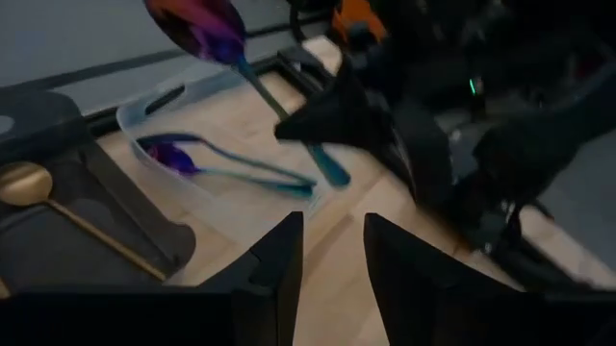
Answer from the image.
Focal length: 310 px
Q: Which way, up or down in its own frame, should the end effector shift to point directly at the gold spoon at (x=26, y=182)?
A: down
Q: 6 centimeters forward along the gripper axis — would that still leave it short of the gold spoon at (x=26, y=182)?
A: yes
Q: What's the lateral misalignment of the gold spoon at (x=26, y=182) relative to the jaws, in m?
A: left 0.259 meters
